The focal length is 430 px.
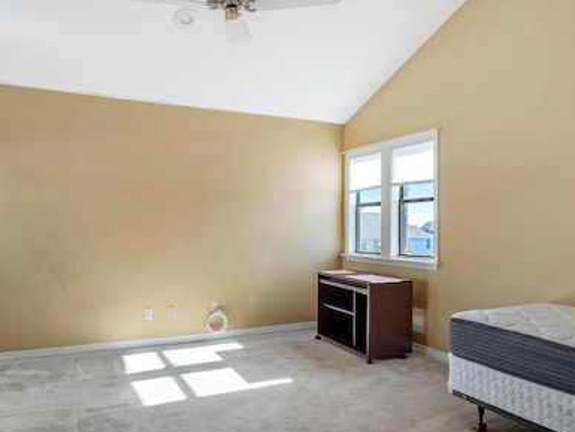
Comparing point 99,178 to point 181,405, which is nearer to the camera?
point 181,405

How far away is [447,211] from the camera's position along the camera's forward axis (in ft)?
13.6

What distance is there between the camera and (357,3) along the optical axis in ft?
12.0

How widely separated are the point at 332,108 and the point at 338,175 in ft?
2.75

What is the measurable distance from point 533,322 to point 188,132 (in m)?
3.48

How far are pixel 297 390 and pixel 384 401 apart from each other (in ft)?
2.06

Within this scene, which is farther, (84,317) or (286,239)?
(286,239)

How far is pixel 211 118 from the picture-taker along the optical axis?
185 inches

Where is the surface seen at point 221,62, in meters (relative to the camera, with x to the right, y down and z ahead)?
(-0.64, -1.46, 4.06)

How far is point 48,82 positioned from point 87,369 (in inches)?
104

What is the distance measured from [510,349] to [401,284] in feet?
5.21

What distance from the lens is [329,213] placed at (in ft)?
17.8

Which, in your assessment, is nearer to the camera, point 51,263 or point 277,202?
point 51,263

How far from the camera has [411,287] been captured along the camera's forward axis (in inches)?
168

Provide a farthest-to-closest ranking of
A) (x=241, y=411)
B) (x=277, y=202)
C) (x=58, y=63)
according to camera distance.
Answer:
(x=277, y=202) > (x=58, y=63) > (x=241, y=411)

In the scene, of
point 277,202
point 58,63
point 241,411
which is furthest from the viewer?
point 277,202

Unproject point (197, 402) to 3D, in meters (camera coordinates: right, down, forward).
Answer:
(-0.65, 1.33, 2.99)

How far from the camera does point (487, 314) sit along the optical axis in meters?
2.85

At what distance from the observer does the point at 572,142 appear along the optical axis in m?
3.30

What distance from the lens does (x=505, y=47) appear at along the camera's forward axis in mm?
3704

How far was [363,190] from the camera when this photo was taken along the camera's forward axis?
5.23 metres

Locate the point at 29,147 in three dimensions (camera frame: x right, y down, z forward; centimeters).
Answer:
(-245, -65, 380)

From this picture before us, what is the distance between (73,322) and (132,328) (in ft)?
1.86
